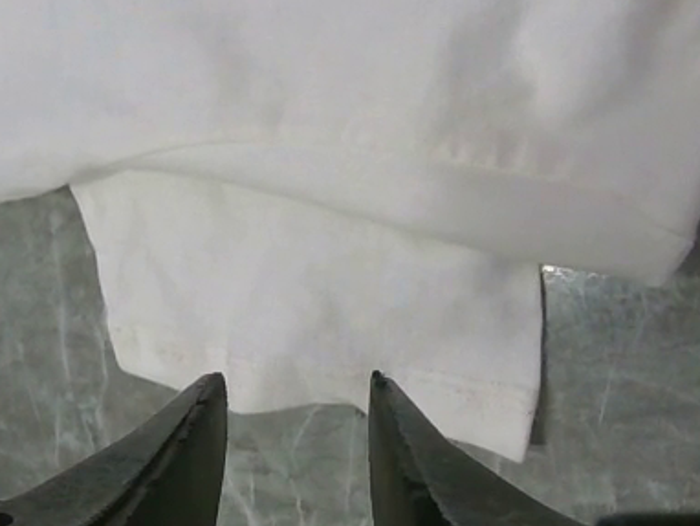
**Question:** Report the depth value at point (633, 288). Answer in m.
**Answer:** 0.182 m

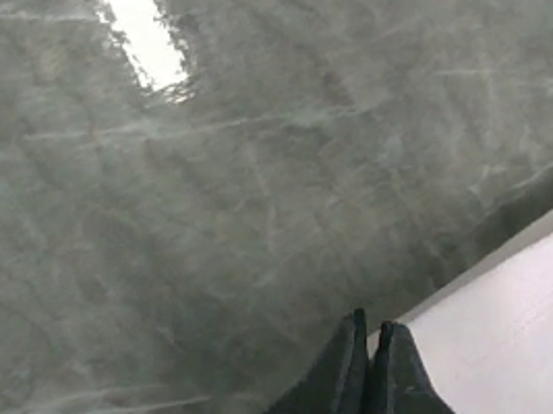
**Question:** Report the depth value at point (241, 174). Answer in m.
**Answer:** 0.207 m

